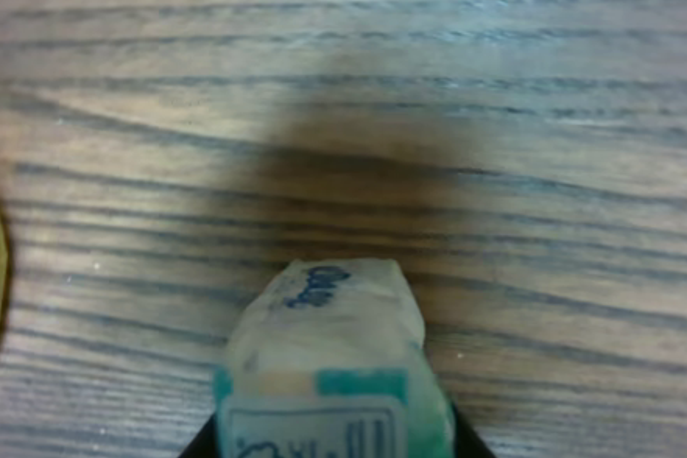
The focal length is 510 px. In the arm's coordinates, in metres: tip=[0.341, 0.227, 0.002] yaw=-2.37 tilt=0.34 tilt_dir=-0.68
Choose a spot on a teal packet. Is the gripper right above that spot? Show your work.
Teal packet: at (335, 418)
Going straight down, the gripper lands at: (354, 368)
Offset right in the image ≈ 0.000 m
Offset up in the image ≈ 0.013 m (measured in the arm's xy plane; from this camera angle, the point appears below the landing spot)
Image right, in the arm's axes = (cos(yaw), sin(yaw)) = (cos(-2.37), sin(-2.37)) = (-0.717, -0.697)
Image up, in the arm's axes = (-sin(yaw), cos(yaw)) = (0.697, -0.717)
Move = offset right * image right + offset up * image up = 0.000 * (-0.717, -0.697) + 0.013 * (0.697, -0.717) = (0.009, -0.009) m
Goal = tip + move = (0.341, 0.227) + (0.009, -0.009) = (0.350, 0.218) m
Distance to move = sqrt(0.009^2 + (-0.009)^2) = 0.013 m
Lined up (within 0.02 m)? 0.013 < 0.02, so yes
